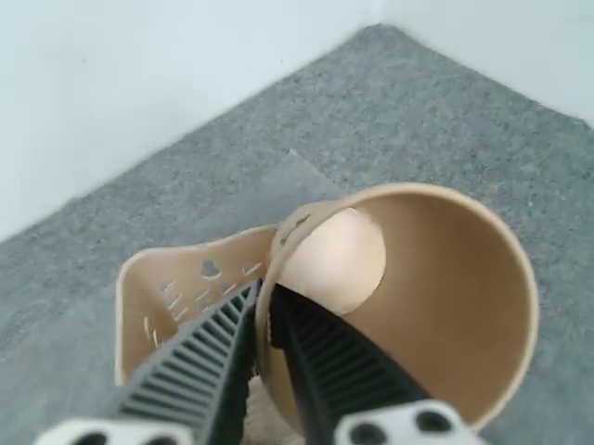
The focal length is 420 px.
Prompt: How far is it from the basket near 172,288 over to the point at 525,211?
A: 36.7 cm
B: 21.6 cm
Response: A

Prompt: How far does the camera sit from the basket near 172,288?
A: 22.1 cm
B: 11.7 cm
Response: A

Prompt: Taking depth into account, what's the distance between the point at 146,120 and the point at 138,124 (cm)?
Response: 0.9 cm.

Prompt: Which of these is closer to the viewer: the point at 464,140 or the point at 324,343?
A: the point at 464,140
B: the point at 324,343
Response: B

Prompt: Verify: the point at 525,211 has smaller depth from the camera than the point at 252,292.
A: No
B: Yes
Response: A

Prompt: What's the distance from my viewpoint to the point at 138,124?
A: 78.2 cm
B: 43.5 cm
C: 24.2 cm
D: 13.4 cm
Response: B

